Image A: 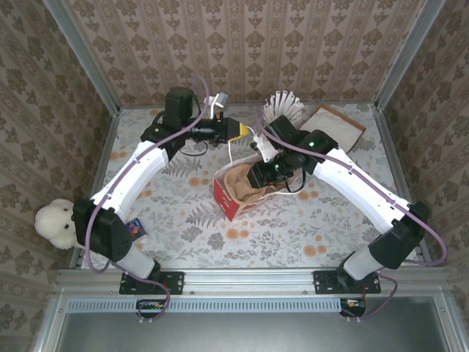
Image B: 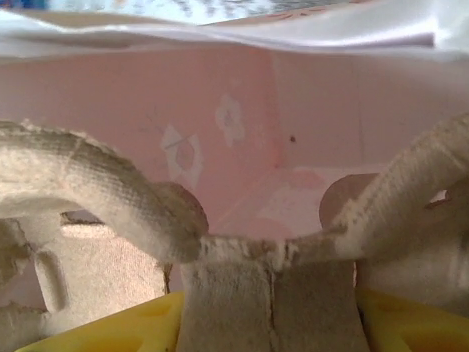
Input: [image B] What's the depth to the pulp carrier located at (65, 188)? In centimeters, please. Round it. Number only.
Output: 7
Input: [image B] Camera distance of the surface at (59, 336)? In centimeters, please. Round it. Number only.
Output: 7
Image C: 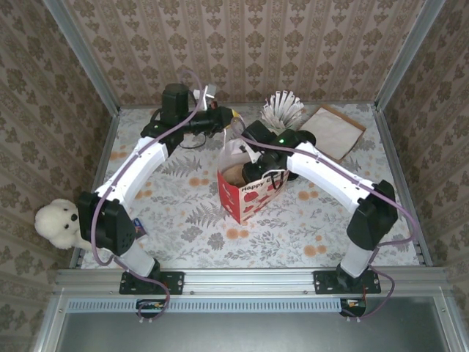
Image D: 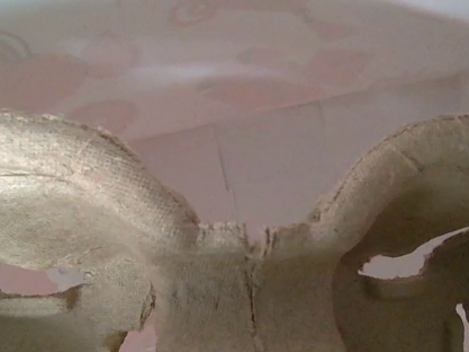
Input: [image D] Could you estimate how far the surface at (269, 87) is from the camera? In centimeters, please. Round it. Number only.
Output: 25
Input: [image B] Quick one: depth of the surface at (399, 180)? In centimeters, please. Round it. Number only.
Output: 7
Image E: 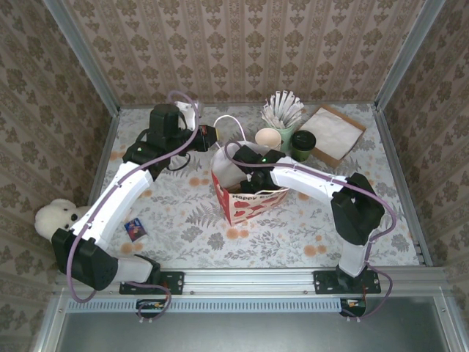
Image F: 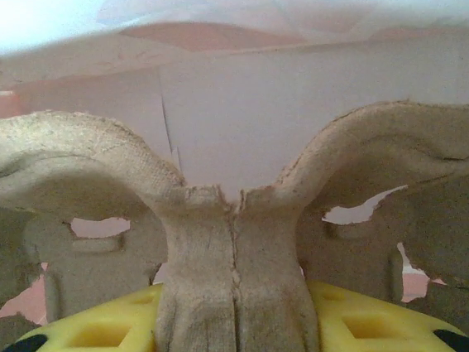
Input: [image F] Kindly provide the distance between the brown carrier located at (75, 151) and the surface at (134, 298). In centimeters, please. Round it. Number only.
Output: 4
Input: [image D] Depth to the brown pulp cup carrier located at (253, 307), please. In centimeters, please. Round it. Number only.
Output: 7
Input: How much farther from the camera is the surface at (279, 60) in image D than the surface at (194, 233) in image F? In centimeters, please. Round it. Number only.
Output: 18
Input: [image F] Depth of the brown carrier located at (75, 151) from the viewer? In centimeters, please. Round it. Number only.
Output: 7
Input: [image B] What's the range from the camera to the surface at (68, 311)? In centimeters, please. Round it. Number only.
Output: 11
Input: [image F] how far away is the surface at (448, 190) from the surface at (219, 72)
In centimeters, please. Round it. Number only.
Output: 10
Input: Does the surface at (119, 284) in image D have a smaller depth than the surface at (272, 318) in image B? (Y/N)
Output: N
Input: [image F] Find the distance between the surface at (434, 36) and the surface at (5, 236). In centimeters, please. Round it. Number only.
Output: 18
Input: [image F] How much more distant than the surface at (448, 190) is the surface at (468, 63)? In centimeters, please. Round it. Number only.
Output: 4
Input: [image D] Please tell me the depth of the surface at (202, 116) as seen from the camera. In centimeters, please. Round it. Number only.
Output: 26
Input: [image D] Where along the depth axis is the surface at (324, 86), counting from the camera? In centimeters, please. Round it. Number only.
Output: 25
